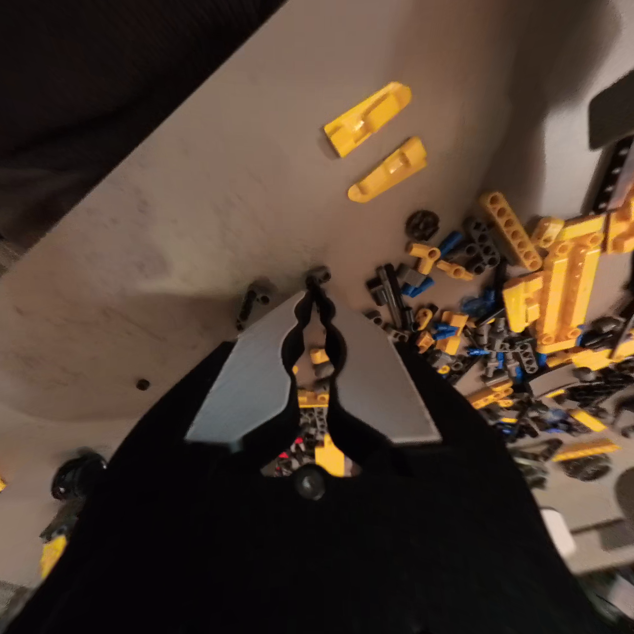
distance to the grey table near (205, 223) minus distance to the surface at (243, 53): 3 centimeters
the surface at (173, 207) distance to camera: 14 centimeters
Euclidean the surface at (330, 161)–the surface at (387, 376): 11 centimeters
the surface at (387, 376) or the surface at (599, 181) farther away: the surface at (599, 181)
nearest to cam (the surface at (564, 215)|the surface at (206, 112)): the surface at (206, 112)
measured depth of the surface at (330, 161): 13 centimeters
